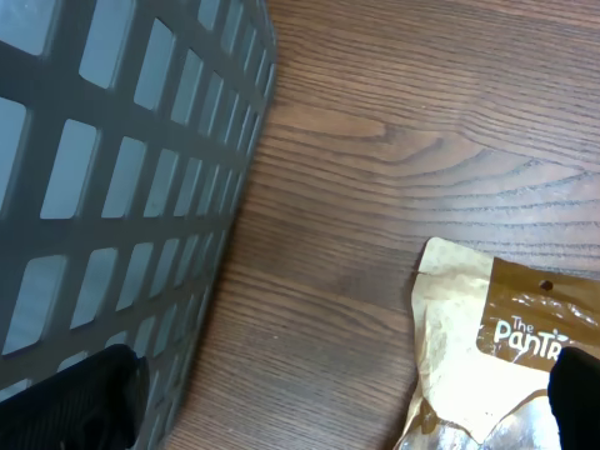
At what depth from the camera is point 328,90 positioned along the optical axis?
0.283 meters

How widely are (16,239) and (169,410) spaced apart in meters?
0.213

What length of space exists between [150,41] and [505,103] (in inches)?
8.71

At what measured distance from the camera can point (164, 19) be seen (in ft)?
0.438

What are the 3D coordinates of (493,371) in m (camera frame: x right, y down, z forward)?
(0.112, 0.085, 0.224)

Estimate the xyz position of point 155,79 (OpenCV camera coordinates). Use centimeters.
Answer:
(-4.8, -4.9, 14.1)

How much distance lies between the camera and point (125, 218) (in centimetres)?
15.0

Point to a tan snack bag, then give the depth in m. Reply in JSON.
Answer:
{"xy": [534, 338], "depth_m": 0.220}

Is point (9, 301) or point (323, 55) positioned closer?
point (9, 301)

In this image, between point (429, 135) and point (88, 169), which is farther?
point (429, 135)

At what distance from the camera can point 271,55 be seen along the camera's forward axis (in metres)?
0.254

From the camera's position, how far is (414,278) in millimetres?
269

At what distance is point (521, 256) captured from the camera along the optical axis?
0.253 metres

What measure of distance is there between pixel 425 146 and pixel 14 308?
23.4 centimetres

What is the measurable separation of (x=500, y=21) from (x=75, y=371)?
29.6cm

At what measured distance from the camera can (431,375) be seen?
0.236 meters

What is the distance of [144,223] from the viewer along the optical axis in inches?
6.45

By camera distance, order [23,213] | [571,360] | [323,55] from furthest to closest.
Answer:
[323,55] > [23,213] > [571,360]
